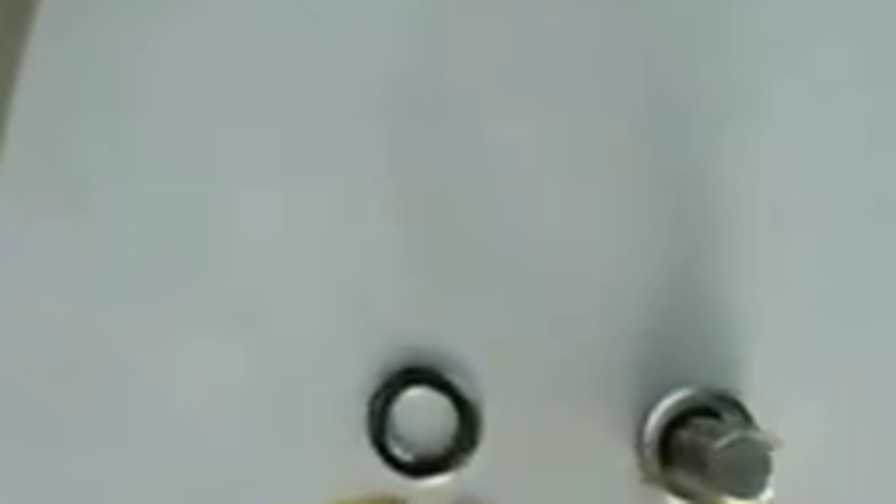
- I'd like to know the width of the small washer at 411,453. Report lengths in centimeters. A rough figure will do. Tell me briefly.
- The physical width of the small washer at 411,453 comes out to 3 centimeters.
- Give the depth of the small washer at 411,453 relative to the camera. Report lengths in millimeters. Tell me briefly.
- In this image, the depth of the small washer at 411,453 is roughly 215 millimeters.
